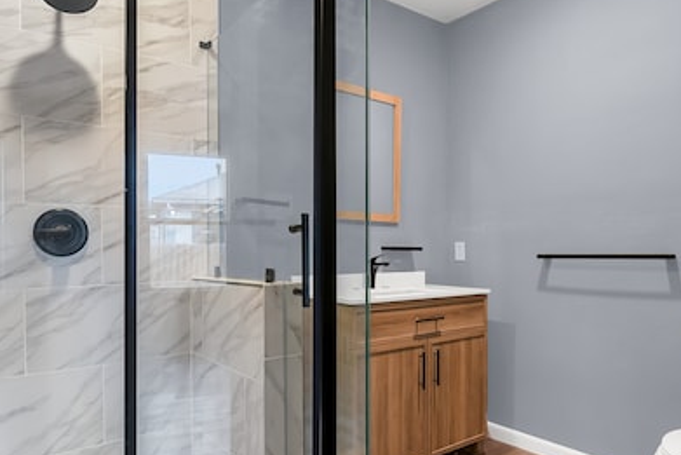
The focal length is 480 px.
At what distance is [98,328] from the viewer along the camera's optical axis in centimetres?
176

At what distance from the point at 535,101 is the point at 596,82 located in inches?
12.1

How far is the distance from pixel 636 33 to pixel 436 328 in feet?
5.20

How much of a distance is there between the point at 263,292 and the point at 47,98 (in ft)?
3.37

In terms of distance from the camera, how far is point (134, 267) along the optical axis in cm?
141

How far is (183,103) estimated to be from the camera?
6.36 ft

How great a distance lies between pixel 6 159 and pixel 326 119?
51.0 inches

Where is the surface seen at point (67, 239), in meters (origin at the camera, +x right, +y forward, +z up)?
(-0.95, 1.70, -0.05)

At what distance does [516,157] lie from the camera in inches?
100

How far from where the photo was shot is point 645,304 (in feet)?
6.59

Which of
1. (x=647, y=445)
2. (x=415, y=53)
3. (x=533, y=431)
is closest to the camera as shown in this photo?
(x=647, y=445)

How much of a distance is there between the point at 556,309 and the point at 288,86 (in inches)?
70.5

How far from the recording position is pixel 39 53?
67.3 inches

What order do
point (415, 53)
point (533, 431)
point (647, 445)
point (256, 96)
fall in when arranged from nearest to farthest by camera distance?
1. point (256, 96)
2. point (647, 445)
3. point (533, 431)
4. point (415, 53)

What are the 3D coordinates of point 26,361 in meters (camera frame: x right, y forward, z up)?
(-1.05, 1.63, -0.46)

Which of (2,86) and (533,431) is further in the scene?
(533,431)

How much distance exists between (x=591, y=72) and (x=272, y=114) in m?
1.69

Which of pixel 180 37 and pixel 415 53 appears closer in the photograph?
pixel 180 37

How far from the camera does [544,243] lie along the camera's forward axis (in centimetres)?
239

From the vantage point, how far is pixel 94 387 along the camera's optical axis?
1.73 meters

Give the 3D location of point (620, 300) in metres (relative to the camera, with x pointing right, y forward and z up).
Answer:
(1.28, 2.09, -0.34)

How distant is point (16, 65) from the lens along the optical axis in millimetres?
1670

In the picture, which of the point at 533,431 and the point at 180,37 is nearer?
the point at 180,37
